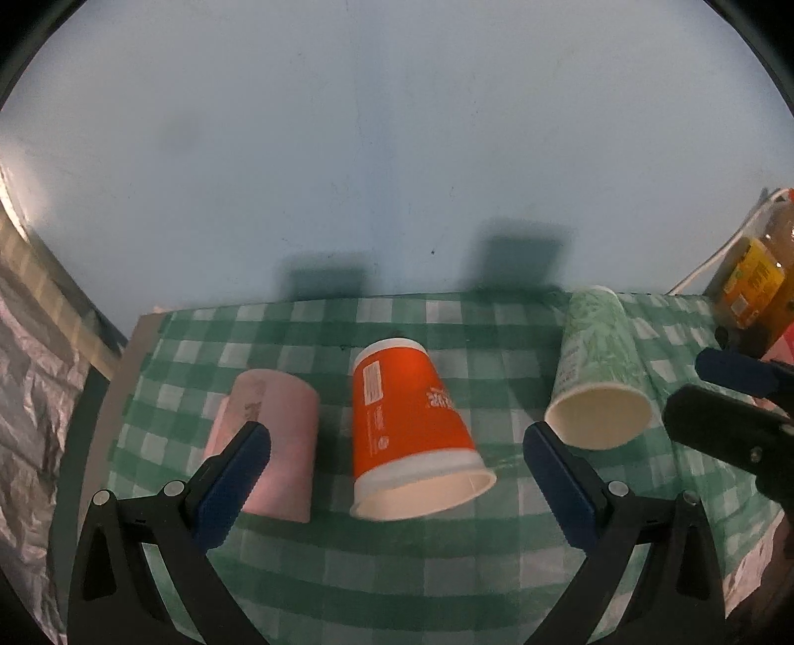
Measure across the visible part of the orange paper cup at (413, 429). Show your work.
True span ≈ 6.9 cm
Opposite edges: (352, 428), (468, 430)
Apparent span = sqrt((468 - 352)^2 + (430 - 428)^2) = 116 px
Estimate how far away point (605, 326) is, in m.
0.20
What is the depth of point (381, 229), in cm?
26.2
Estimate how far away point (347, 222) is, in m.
0.26
